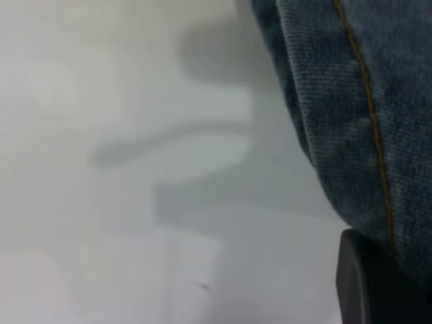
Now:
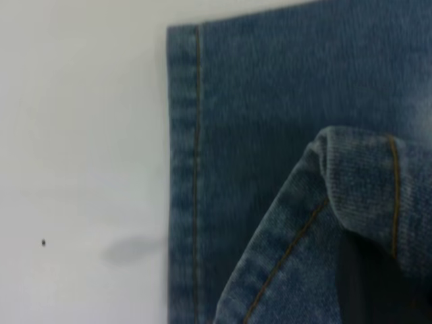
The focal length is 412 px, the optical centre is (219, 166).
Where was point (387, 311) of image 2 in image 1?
on the gripper
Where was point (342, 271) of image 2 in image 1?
on the gripper
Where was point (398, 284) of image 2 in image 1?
on the gripper
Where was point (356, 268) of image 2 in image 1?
on the gripper
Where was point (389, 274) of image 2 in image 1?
on the gripper
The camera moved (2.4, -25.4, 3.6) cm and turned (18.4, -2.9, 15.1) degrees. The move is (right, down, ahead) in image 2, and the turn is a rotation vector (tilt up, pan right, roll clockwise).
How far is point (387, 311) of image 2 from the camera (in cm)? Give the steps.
Match in image 1: it moves with the camera, so can't triangulate
Depth by eye ≈ 8.6 cm
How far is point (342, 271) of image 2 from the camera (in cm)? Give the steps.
Match in image 1: it moves with the camera, so can't triangulate
Depth by eye ≈ 12.4 cm
